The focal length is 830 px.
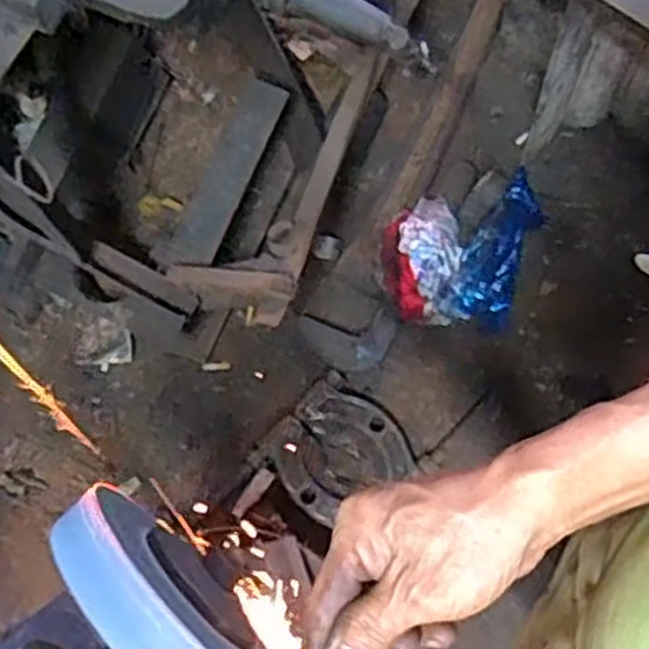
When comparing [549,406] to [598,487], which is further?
[549,406]

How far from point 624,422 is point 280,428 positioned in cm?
98.1

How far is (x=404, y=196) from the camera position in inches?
55.06

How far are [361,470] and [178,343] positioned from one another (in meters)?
0.358

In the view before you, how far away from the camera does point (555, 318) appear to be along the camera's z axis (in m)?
1.339

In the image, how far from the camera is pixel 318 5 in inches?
26.19

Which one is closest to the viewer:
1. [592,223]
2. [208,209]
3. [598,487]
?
[598,487]

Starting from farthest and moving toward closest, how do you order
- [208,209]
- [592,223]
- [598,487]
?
[592,223], [208,209], [598,487]

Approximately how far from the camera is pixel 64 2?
0.672 metres

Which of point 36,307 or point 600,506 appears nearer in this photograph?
point 600,506

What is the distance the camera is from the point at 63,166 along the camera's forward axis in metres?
1.361

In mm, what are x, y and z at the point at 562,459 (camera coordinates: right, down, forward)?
(103, 58, 354)

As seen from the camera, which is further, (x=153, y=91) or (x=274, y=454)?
(x=153, y=91)

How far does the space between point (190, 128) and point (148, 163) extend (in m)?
0.099

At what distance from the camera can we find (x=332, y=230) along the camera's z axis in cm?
139.4

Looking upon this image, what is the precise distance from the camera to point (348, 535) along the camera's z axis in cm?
37.0

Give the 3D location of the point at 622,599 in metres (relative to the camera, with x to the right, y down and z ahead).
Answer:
(0.127, 0.117, 0.348)

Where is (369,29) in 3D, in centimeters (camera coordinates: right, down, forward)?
(3.6, -23.5, 66.4)

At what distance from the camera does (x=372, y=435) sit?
4.250ft

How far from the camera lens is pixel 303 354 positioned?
132.7cm

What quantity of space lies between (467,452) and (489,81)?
639 mm

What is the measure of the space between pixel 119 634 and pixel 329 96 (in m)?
1.267

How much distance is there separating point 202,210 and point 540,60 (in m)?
0.636
